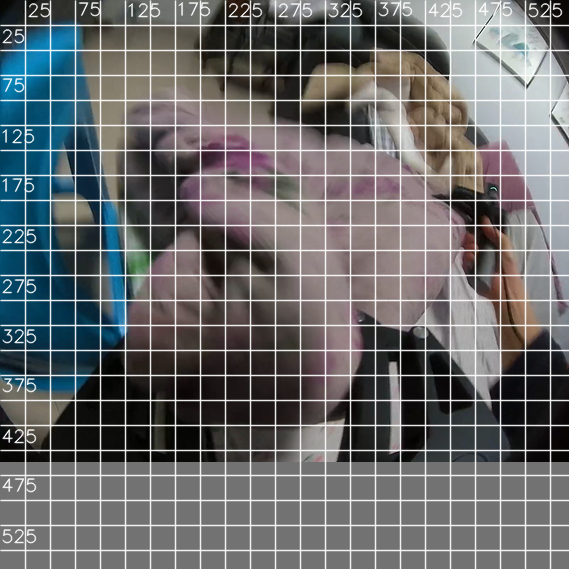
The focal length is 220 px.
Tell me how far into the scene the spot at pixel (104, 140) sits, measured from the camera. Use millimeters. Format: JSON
{"answer_mm": 591}
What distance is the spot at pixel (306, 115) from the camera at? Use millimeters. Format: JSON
{"answer_mm": 869}
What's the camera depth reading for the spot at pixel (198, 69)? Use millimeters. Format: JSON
{"answer_mm": 1298}
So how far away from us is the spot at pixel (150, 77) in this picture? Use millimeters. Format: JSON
{"answer_mm": 986}
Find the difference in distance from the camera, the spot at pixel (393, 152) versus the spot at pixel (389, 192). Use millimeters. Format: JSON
{"answer_mm": 427}
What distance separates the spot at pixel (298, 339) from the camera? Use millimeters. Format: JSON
{"answer_mm": 55}
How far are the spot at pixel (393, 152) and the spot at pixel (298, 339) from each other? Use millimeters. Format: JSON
{"answer_mm": 738}
